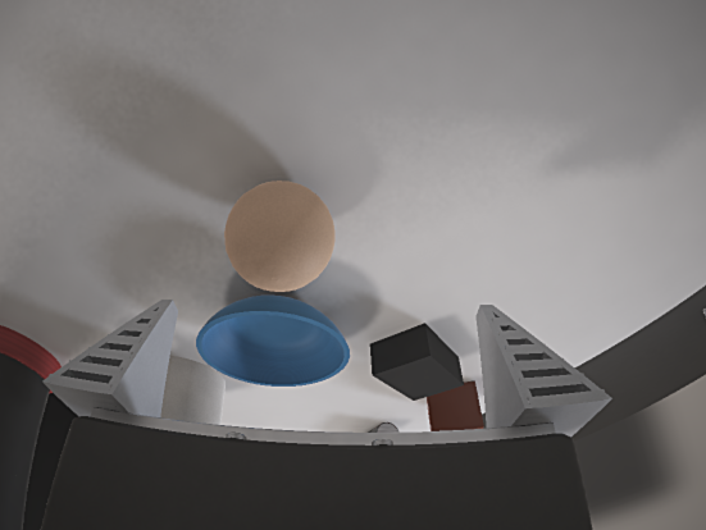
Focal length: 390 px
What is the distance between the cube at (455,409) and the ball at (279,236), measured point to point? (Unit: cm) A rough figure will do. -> Around 22 cm.
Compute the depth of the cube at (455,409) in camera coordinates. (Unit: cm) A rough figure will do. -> Around 28 cm.
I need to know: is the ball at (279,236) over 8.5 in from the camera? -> No.
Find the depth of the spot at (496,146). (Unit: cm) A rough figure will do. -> Around 14 cm.
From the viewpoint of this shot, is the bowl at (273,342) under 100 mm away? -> No.
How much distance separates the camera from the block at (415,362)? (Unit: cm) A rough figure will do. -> Around 21 cm.
